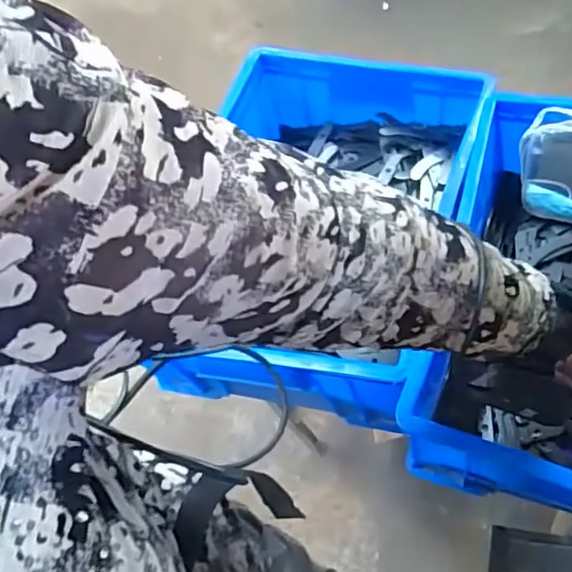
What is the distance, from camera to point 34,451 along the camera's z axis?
0.175 m

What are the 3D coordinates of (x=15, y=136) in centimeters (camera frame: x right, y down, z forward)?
(-6.1, -3.6, 15.6)

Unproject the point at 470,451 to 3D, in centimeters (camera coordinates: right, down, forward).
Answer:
(14.6, 12.8, 42.3)

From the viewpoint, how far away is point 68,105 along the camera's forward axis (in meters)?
0.166

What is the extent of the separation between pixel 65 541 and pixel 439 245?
0.207 meters

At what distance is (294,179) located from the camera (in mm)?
236

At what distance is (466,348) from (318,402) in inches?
10.14

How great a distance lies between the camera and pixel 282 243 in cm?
22.2

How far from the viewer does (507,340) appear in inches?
13.86

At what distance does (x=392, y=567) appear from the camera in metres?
1.191

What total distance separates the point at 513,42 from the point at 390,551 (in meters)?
1.675

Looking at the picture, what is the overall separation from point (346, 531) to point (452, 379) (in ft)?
2.377

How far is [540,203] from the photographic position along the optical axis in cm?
60.7

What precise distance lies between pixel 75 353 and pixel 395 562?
119.6cm

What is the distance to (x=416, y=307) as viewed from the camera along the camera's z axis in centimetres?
31.0

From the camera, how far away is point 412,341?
0.334 meters

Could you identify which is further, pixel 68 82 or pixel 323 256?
pixel 323 256

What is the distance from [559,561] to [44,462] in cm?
40.7

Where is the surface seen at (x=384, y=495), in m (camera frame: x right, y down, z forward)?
(0.223, 0.443, 1.204)
